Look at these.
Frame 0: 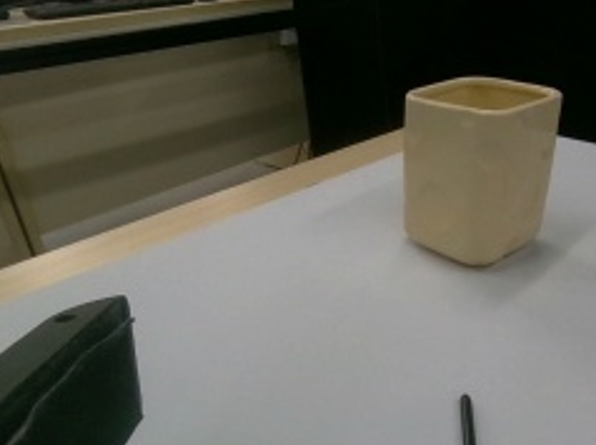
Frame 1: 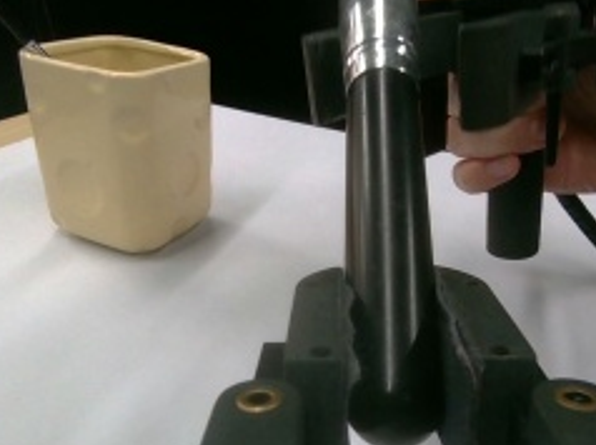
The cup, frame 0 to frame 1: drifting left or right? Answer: left
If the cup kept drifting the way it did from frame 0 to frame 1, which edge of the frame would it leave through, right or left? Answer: left
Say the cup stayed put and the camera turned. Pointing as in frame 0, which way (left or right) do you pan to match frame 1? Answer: right
